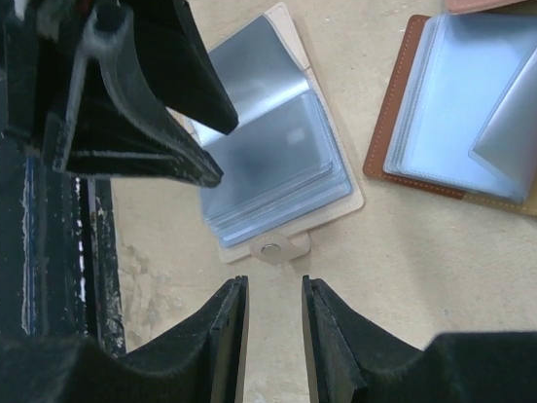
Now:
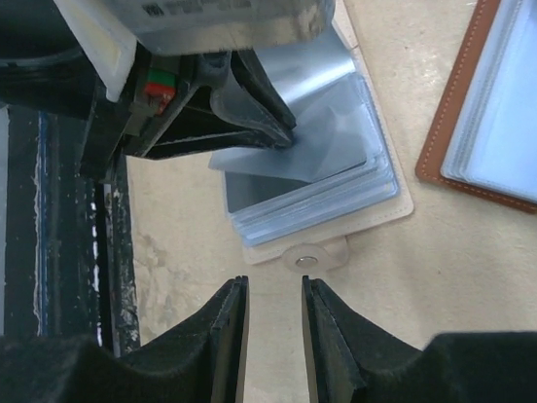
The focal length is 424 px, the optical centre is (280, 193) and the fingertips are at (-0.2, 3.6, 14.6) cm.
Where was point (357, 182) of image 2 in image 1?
[316, 184]
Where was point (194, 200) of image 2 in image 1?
[172, 210]
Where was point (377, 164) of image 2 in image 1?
[332, 167]
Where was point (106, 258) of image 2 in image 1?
[92, 271]
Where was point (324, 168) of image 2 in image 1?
[287, 174]
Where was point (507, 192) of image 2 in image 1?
[438, 181]
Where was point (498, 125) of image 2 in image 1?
[425, 125]
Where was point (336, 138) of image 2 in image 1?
[296, 147]
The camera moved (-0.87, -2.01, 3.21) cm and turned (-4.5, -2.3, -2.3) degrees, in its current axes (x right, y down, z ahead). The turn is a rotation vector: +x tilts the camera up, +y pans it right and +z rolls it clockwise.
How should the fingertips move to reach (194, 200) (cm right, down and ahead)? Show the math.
Same point in image 1: (172, 210)
Lens distortion: small
Without the rotation = (172, 210) rotated by (4.5, 2.3, 2.3) degrees = (190, 173)
Disparity in y = 173 - 200 = -27 px
Pixels from centre = 173 - 193 = -20 px
Depth = (focal length × move down - pixels from centre × move ahead) / disparity = (424 × (-2.01) - (-20) × 3.21) / (-27) = (-852.24 - (-64.2)) / (-27) = -788.04 / (-27) = 29.2 cm
Right of the camera = (x - centre x) × depth / focal length = (194 - 280) × 29.2 / 424 = -5.9 cm
Down from the camera = (y - centre y) × depth / focal length = (200 - 193) × 29.2 / 424 = 0.5 cm
Offset = (right, down, depth) - fingertips = (-5.9, 0.5, 29.2) - (-0.2, 3.6, 14.6) = (-5.7, -3.1, 14.6) cm
Between the fingers? no
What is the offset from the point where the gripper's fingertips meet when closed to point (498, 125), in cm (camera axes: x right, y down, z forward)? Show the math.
Same point in image 1: (425, 125)
Lens distortion: small
Without the rotation = (425, 125) rotated by (4.5, 2.3, 2.3) degrees = (450, 95)
Disparity in x = 450 - 498 = -48 px
Pixels from centre = 450 - 280 = 170 px
Depth = (focal length × move right - pixels from centre × move ahead) / disparity = (424 × (-0.87) - 170 × 3.21) / (-48) = (-368.88 - 545.7) / (-48) = -914.58 / (-48) = 19.1 cm
Right of the camera = (x - centre x) × depth / focal length = (498 - 280) × 19.1 / 424 = 9.8 cm
Down from the camera = (y - centre y) × depth / focal length = (125 - 193) × 19.1 / 424 = -3.1 cm
Offset = (right, down, depth) - fingertips = (9.8, -3.1, 19.1) - (-0.2, 3.6, 14.6) = (10.0, -6.7, 4.5) cm
Between the fingers? no
